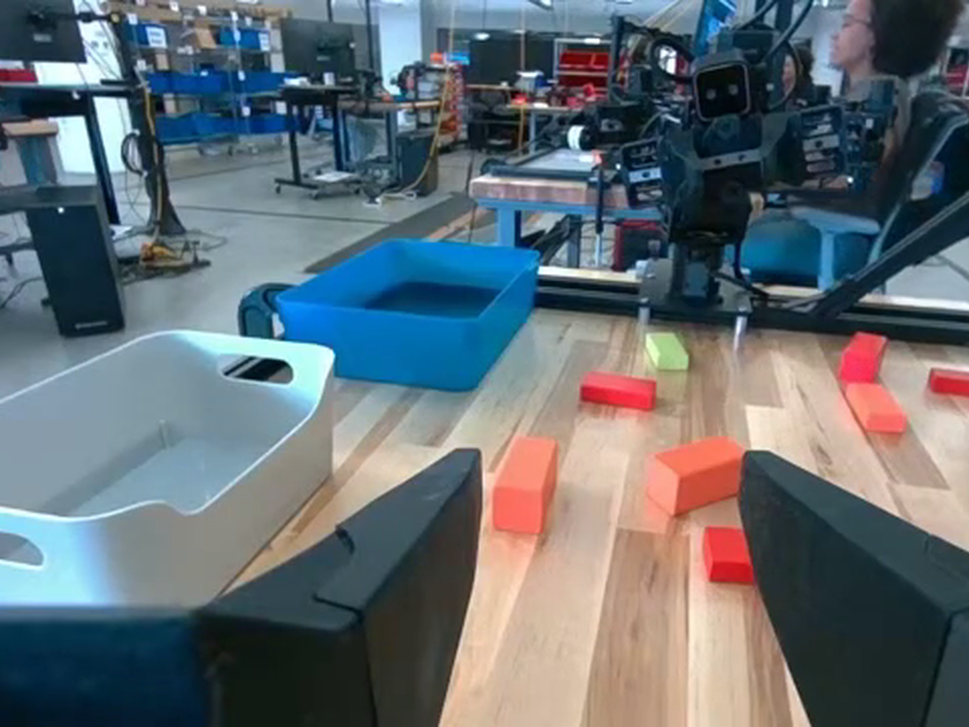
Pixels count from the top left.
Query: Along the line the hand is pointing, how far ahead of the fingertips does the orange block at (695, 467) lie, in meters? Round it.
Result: About 0.26 m
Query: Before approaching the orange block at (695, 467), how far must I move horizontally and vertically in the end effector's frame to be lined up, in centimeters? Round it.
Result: Right: 7 cm; down: 14 cm
